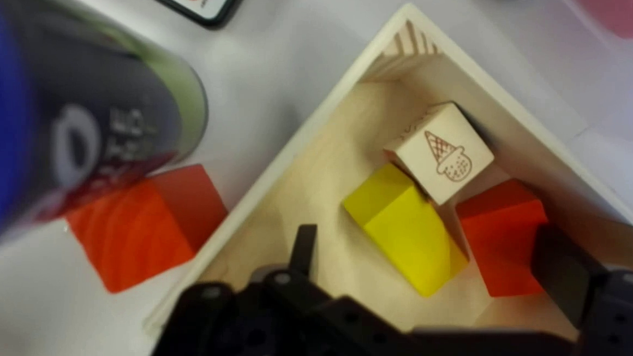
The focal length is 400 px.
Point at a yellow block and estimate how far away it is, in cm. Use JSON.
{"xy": [406, 231], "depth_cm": 16.1}
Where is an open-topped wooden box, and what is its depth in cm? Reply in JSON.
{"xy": [329, 158], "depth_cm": 17.7}
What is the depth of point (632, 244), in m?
0.142
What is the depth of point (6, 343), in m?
0.173
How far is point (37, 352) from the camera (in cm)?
17.5
